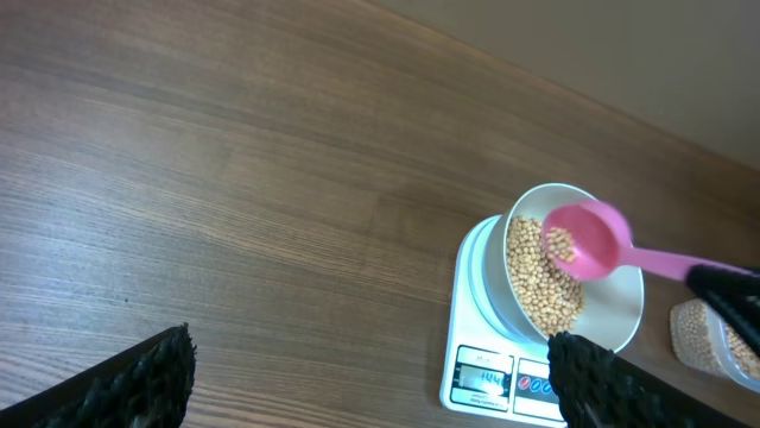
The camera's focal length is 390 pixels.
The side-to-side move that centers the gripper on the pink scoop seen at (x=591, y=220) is 19 centimetres right.
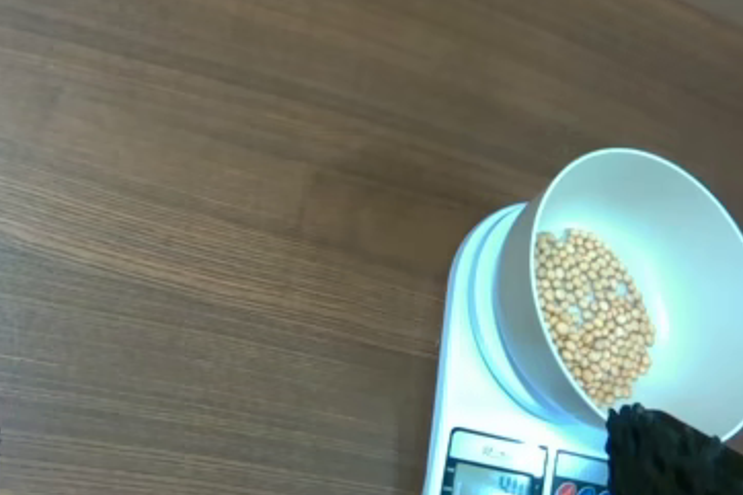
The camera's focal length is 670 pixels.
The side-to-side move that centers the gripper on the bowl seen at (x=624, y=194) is 19 centimetres right.
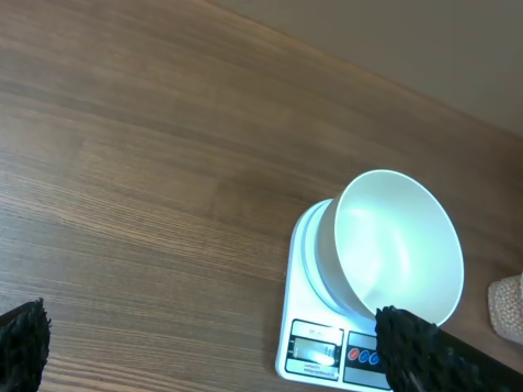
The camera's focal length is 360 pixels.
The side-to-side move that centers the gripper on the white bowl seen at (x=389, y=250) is 20 centimetres right.
